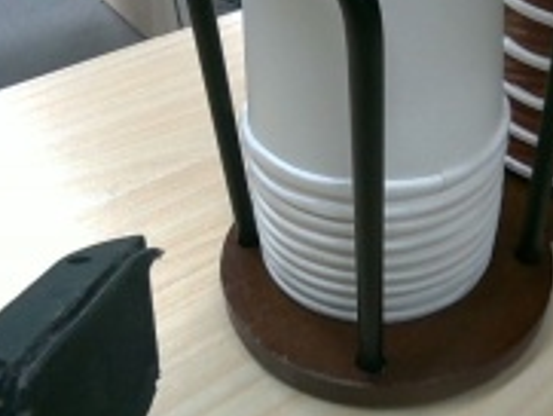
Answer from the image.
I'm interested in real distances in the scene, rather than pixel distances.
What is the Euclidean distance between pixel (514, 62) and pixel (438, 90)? 3.3 in
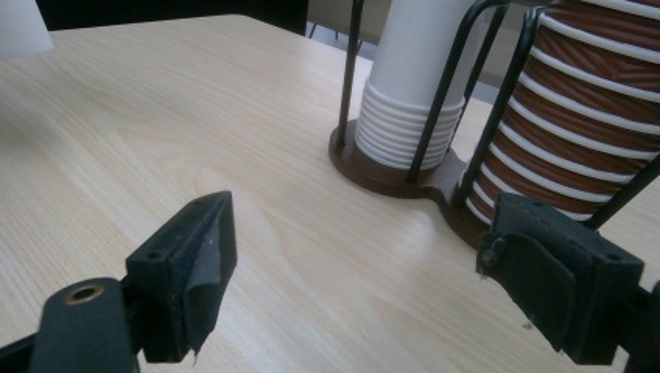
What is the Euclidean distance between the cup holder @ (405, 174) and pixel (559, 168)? 3.9 in
